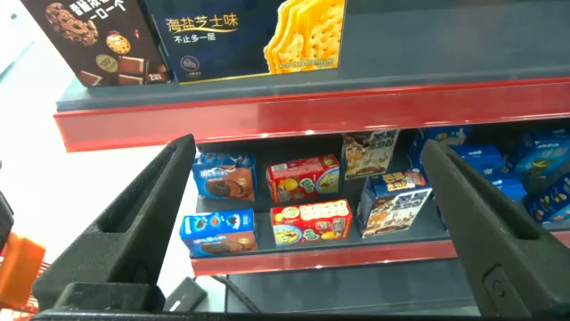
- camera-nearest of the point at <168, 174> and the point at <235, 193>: the point at <168, 174>
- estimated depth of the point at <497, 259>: 0.083 m
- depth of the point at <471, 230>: 0.095 m
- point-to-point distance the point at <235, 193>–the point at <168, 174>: 0.485 m
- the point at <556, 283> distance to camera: 0.069 m
